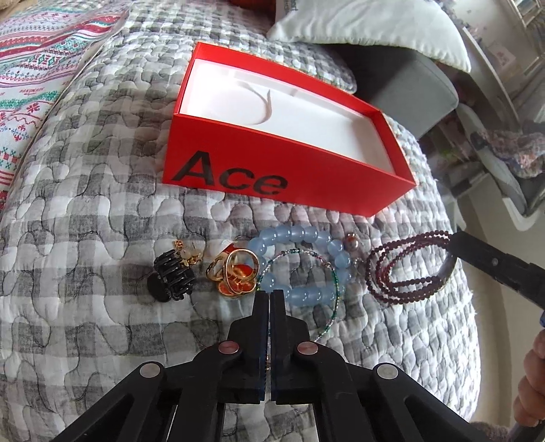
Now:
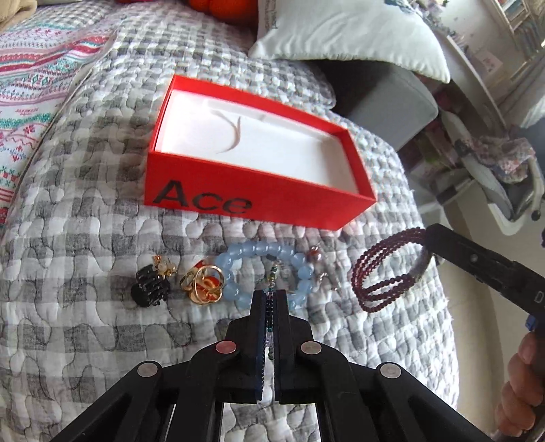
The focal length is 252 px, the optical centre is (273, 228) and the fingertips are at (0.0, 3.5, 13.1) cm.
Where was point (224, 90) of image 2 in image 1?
[253, 60]
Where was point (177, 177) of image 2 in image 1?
[205, 147]
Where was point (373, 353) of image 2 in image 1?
[408, 348]
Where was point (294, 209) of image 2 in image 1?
[329, 190]
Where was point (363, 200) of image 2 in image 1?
[402, 182]
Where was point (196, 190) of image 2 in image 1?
[225, 165]
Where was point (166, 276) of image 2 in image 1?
[190, 265]
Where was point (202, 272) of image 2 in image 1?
[231, 258]
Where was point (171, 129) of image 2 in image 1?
[196, 95]
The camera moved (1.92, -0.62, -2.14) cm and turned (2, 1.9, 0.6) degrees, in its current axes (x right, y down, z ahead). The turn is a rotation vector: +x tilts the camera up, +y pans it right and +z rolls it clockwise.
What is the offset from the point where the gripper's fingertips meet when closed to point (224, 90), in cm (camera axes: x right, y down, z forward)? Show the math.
Match in image 1: (253, 60)
Lens distortion: too large to triangulate
Depth by eye ≈ 18.7 cm
Right of the camera ≈ -4.1 cm
Down from the camera ≈ -11.7 cm
Offset = (right, down, depth) - fingertips = (-4.1, -11.7, 18.7) - (0.0, 3.5, 13.1) = (-4.1, -15.2, 5.6) cm
Between the fingers? no
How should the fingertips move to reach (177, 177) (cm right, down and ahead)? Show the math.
Match in image 1: (205, 147)
Lens distortion: too large to triangulate
Depth by eye ≈ 14.7 cm
Right of the camera ≈ -6.0 cm
Down from the camera ≈ -3.2 cm
Offset = (right, down, depth) - fingertips = (-6.0, -3.2, 14.7) - (0.0, 3.5, 13.1) = (-6.0, -6.7, 1.6) cm
Between the fingers? no
